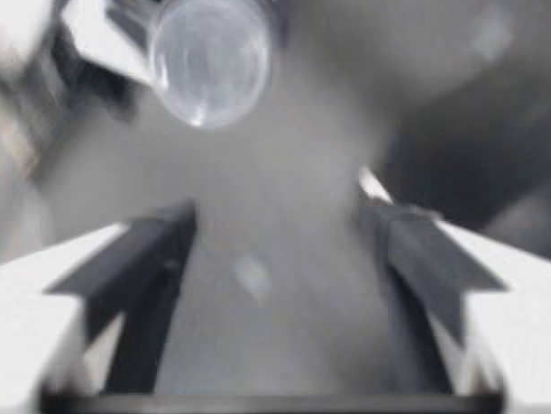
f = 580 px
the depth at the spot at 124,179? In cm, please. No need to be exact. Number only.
56

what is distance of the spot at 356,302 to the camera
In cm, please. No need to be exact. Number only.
35

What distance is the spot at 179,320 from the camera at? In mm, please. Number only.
443

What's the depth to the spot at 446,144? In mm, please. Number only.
340

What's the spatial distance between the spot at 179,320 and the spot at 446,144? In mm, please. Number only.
239

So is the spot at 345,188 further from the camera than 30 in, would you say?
No

